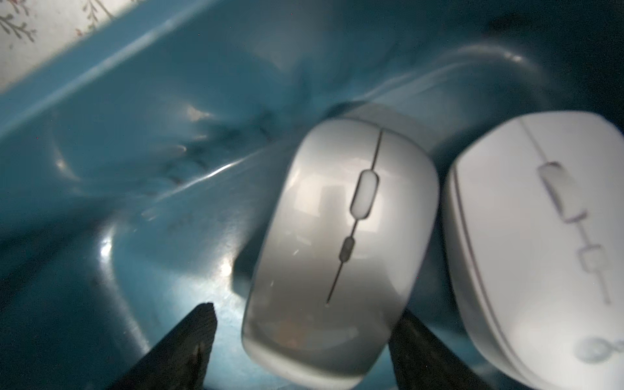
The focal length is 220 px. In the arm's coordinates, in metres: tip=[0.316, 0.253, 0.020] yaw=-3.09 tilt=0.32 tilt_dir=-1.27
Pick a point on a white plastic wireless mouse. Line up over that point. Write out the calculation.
White plastic wireless mouse: pixel (534, 190)
Where the gripper would land: (307, 301)
Error right in the image ~ 0.073 m
Error up in the image ~ 0.055 m
Image right, in the arm's axes = (cos(yaw), sin(yaw)) = (cos(-3.09), sin(-3.09)) = (-0.999, -0.052)
Image up, in the arm's axes = (-sin(yaw), cos(yaw)) = (0.052, -0.999)
Move = error right * image right + error up * image up = 0.073 * (-0.999, -0.052) + 0.055 * (0.052, -0.999) = (-0.070, -0.059) m
New position = tip + move = (0.316, 0.253) + (-0.070, -0.059) = (0.246, 0.194) m
Length of the move = sqrt((-0.070)**2 + (-0.059)**2) = 0.092 m
Already lined up (within 0.02 m)? 0.092 >= 0.02, so no
